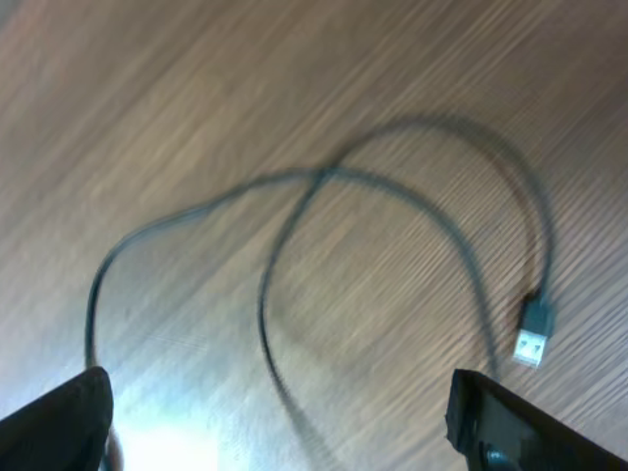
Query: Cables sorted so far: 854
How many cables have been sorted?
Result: 854 cables
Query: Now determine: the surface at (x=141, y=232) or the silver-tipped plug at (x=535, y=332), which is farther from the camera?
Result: the surface at (x=141, y=232)
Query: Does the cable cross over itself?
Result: Yes, the cable crosses over itself.
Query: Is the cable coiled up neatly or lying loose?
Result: Lying loose
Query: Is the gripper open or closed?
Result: Open
